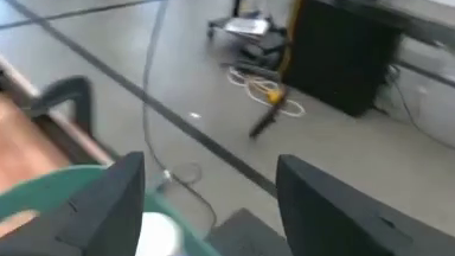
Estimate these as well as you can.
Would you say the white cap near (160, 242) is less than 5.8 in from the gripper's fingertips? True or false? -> True.
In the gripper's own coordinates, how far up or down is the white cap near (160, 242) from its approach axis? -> 2.4 in down.
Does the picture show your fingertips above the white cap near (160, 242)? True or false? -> True.
